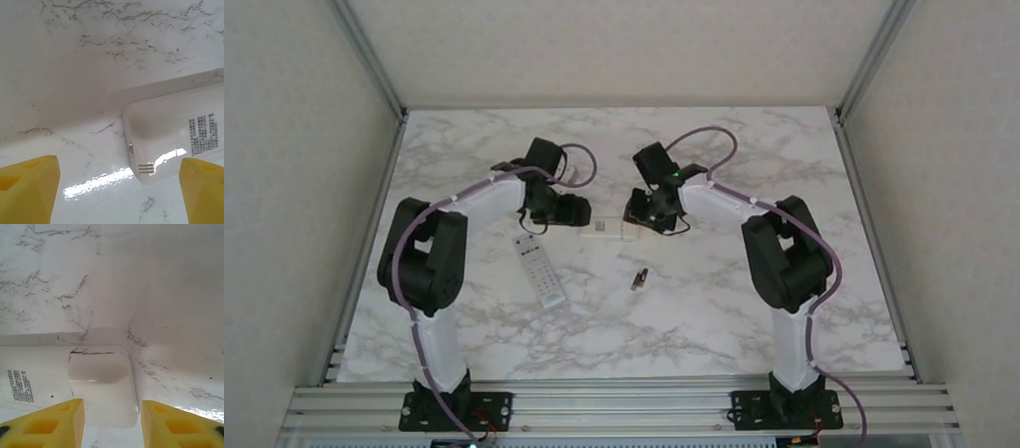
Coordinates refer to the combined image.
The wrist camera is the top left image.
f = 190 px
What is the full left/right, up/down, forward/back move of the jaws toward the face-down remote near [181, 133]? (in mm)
38 right, 2 up, 26 forward
